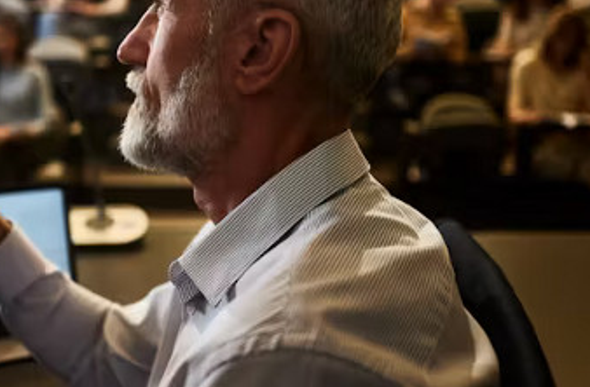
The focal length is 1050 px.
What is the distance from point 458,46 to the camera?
547 cm

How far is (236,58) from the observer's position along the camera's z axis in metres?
1.07

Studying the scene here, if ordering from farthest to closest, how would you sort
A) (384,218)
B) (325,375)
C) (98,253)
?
(98,253), (384,218), (325,375)

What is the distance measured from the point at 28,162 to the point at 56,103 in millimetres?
384

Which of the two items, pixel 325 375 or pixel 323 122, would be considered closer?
pixel 325 375

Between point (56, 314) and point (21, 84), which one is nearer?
point (56, 314)

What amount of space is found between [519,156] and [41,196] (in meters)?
2.81

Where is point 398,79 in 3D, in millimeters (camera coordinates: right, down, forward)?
(475, -525, 4840)

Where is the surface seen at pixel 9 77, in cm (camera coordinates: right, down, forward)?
(-122, -49, 439)

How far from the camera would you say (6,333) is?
160 cm

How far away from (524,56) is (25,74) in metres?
2.15

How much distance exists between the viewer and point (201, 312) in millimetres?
1097

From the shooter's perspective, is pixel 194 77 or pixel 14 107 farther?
pixel 14 107

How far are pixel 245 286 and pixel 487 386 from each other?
243 millimetres

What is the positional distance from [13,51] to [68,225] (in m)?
2.84

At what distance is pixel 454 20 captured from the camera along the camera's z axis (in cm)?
558

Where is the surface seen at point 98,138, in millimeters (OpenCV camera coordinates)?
(-926, -259, 4888)

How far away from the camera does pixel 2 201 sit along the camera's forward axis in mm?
1659

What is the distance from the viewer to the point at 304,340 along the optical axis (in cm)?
87

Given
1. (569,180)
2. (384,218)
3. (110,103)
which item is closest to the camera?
(384,218)

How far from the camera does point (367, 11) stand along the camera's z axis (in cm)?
104

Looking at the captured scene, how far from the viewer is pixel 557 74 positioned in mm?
4513

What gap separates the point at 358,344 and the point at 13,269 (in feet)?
2.36
